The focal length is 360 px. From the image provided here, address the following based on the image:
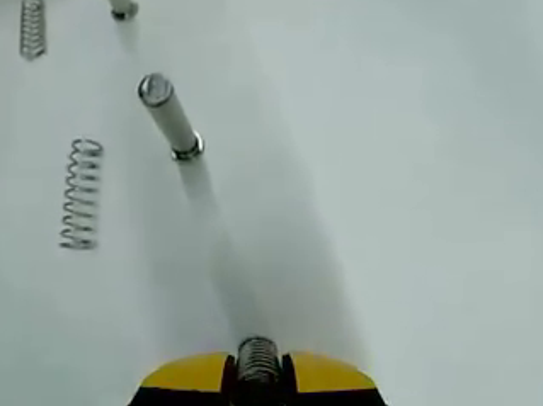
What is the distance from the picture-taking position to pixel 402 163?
167 mm

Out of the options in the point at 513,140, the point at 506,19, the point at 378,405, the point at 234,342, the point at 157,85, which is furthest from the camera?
the point at 506,19

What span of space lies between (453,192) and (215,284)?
0.123 metres

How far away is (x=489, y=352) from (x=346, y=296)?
0.087m

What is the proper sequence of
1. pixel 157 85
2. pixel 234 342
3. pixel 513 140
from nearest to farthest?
1. pixel 157 85
2. pixel 234 342
3. pixel 513 140

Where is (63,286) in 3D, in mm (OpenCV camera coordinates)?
(-98, 40, 148)

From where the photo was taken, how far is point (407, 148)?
168 millimetres

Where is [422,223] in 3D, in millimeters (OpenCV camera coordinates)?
(72, 10, 161)

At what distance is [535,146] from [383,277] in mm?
129

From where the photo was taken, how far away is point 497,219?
16.3 centimetres

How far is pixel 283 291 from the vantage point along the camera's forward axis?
15.2cm

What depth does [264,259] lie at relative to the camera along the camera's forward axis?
0.155 m

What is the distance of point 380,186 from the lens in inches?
6.44

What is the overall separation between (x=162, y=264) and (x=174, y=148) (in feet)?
0.170

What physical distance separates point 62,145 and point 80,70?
46mm

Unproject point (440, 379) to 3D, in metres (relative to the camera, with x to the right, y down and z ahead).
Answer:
(0.082, 0.085, 0.145)

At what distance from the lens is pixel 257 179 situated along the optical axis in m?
0.162

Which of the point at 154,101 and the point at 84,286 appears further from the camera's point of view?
the point at 84,286

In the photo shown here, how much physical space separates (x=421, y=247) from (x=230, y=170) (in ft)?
0.314

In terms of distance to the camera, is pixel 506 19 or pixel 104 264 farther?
pixel 506 19

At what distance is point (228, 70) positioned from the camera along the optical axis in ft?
0.570

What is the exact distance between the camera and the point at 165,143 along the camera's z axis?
0.539ft

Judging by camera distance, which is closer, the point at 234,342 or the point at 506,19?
the point at 234,342
